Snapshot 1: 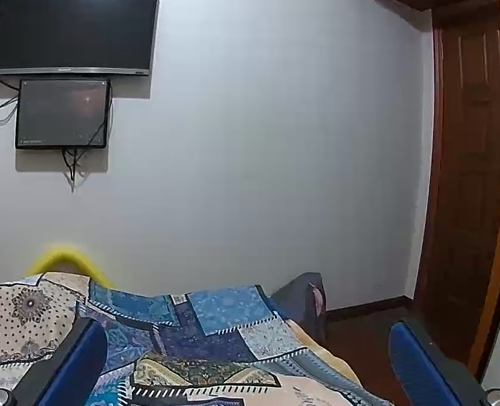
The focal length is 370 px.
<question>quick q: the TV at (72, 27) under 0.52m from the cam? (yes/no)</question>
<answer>no</answer>
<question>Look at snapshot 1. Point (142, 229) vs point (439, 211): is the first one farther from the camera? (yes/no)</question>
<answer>no</answer>
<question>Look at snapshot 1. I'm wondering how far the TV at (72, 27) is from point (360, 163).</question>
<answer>Taking depth into account, point (360, 163) and the TV at (72, 27) are 1.62m apart.</answer>
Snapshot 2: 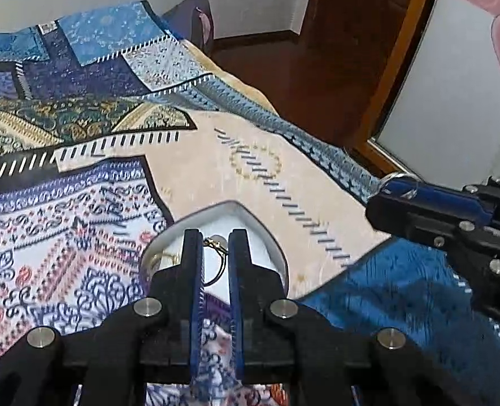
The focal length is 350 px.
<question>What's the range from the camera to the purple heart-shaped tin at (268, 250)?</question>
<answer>The range from the camera to the purple heart-shaped tin at (268, 250) is 0.25m.</answer>
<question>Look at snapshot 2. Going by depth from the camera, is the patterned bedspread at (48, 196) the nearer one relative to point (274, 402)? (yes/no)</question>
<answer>no</answer>
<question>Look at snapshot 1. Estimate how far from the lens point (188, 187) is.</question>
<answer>The distance from the camera to point (188, 187) comes out to 1.64m.</answer>
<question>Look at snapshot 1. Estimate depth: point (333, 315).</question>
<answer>The distance between the lens and point (333, 315) is 2.10m.</answer>
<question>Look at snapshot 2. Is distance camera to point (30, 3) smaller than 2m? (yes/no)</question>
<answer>yes</answer>
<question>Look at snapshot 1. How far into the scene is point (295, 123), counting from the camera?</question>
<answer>Looking through the camera, point (295, 123) is about 1.82m away.</answer>
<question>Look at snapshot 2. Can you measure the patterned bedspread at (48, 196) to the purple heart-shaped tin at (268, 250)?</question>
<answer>The Euclidean distance from the patterned bedspread at (48, 196) to the purple heart-shaped tin at (268, 250) measures 0.19m.</answer>
